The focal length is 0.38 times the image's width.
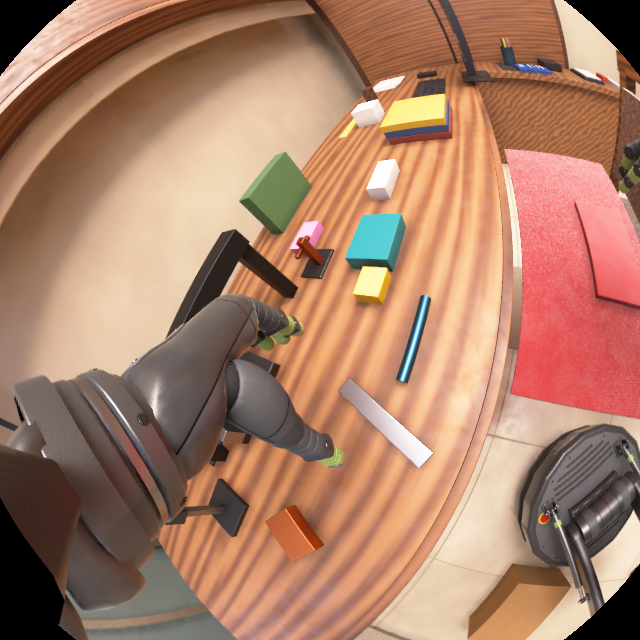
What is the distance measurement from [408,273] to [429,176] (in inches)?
11.94

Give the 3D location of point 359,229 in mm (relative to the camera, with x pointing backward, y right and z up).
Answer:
(-468, 81, 185)

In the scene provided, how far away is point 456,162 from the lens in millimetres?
461

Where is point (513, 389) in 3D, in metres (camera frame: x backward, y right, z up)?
(-0.240, 0.256, -0.092)

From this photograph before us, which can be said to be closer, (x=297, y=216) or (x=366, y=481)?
(x=366, y=481)

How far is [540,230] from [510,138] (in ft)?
5.156

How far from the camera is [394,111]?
0.597 meters

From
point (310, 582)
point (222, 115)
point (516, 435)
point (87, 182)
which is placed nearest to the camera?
point (310, 582)

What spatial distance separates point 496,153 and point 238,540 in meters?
1.092

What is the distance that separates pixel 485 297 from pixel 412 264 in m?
0.148

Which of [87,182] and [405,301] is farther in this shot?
[87,182]

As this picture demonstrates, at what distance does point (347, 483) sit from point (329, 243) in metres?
0.498

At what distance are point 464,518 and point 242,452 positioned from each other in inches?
36.91

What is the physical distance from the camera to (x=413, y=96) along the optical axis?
724 mm

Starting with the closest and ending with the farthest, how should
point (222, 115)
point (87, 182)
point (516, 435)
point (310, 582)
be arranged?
point (310, 582), point (87, 182), point (516, 435), point (222, 115)

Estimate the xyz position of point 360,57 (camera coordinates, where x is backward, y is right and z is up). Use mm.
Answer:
(-1058, 313, 2030)

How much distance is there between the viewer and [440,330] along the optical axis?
34.3cm

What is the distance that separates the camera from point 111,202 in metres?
0.607

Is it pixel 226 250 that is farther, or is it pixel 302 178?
pixel 302 178

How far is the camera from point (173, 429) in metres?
0.058

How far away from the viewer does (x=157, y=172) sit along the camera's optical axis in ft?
2.361

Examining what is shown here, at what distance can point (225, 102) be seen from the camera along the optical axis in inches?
32.56

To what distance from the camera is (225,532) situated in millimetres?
360
